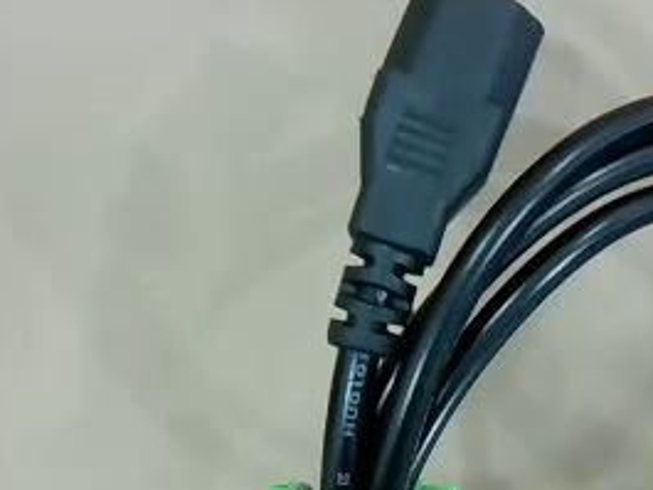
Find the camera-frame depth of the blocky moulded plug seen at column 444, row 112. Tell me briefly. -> Its depth is about 13.1 cm.
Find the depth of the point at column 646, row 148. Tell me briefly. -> Its depth is about 14.1 cm.
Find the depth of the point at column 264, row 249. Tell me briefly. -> Its depth is about 20.5 cm.
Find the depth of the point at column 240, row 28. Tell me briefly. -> Its depth is about 19.5 cm.
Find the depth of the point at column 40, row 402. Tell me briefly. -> Its depth is about 21.3 cm.
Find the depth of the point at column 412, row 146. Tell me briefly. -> Its depth is about 13.2 cm.
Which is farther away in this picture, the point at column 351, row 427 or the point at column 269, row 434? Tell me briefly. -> The point at column 269, row 434 is further away.
